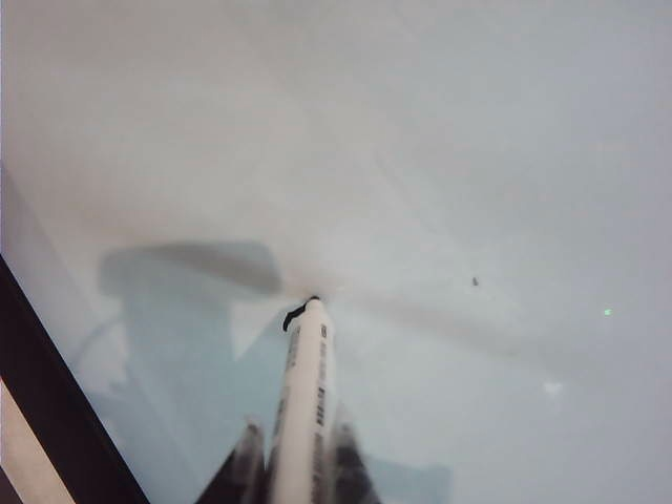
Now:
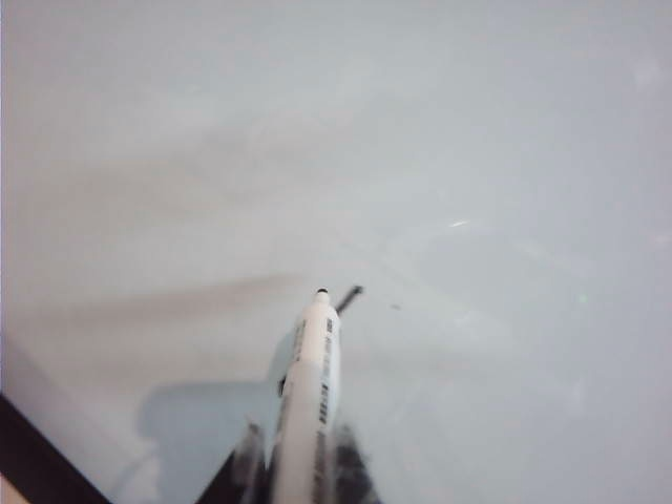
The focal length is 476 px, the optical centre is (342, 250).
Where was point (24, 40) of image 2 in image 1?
out of view
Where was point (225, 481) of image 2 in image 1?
on the gripper
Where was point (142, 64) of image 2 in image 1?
out of view
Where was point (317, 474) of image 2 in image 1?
on the gripper
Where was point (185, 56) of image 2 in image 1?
out of view
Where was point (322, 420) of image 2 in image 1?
on the gripper
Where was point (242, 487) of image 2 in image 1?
on the gripper
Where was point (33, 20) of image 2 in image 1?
out of view
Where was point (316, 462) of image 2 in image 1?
on the gripper
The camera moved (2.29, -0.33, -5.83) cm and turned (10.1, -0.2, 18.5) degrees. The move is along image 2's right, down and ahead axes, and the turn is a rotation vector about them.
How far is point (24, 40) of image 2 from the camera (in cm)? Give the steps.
In image 1: out of view, so can't triangulate
Depth by eye ~ 46.1 cm
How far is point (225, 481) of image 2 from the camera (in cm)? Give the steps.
In image 1: it moves with the camera, so can't triangulate
Depth by eye ~ 8.2 cm
